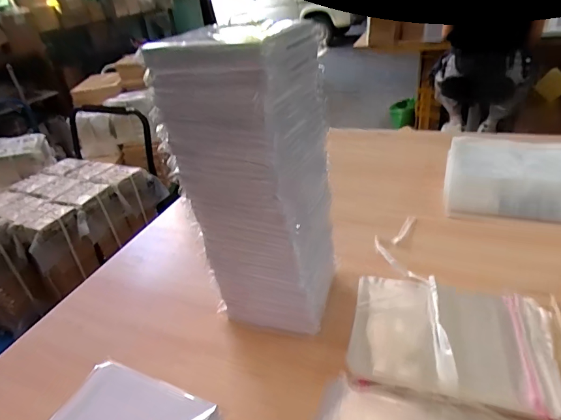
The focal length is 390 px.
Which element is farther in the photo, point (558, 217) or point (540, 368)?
point (558, 217)

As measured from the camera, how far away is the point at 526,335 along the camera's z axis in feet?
1.769

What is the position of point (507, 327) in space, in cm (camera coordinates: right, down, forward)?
(32.6, 16.9, 55.3)

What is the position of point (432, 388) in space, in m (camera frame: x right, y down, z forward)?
(0.193, 0.226, 0.488)

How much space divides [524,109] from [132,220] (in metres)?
2.185

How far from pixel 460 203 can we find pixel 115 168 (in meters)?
1.354

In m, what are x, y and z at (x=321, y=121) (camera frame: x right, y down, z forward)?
(0.056, -0.121, 0.528)

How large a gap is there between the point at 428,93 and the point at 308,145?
90.25 inches

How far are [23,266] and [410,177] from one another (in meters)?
1.345

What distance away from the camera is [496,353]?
522 mm

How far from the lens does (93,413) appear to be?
15.31 inches

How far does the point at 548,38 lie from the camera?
2.206 metres

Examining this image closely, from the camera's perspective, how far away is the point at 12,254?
1.357m

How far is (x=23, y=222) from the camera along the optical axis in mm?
1380

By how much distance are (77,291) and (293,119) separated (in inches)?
22.68

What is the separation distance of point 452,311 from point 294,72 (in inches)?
16.77

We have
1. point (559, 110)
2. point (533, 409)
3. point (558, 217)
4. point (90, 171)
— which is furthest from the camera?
point (559, 110)

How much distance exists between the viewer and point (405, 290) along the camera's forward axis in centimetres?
61.1

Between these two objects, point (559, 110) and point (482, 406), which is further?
point (559, 110)

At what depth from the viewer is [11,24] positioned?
7.386ft

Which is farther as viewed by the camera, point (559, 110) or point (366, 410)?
point (559, 110)

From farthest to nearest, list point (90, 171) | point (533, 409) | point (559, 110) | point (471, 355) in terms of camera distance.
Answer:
point (559, 110)
point (90, 171)
point (471, 355)
point (533, 409)

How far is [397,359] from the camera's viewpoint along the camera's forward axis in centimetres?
51.4
